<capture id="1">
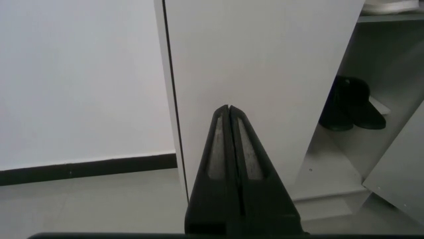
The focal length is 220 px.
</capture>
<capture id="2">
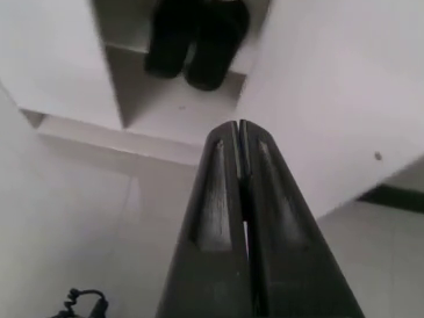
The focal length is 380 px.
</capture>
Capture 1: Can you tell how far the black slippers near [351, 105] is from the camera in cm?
52.8 centimeters
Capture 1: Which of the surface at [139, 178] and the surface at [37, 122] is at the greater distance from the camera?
the surface at [139, 178]
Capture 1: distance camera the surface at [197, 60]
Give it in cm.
29.2 centimeters
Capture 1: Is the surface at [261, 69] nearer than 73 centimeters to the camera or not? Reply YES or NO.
YES
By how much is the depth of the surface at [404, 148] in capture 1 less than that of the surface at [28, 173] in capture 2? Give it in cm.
58.9 centimeters
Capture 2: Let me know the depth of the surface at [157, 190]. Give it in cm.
111.6 centimeters
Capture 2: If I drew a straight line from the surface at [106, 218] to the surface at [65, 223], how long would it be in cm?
11.6 centimeters
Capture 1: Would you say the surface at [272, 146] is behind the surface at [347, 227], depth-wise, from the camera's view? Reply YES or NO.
NO
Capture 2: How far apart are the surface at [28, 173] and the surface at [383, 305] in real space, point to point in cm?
111.8 centimeters
